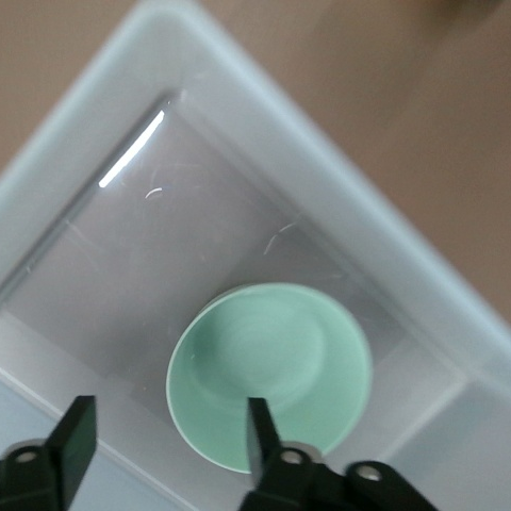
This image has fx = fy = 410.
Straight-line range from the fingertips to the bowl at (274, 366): 13 centimetres.
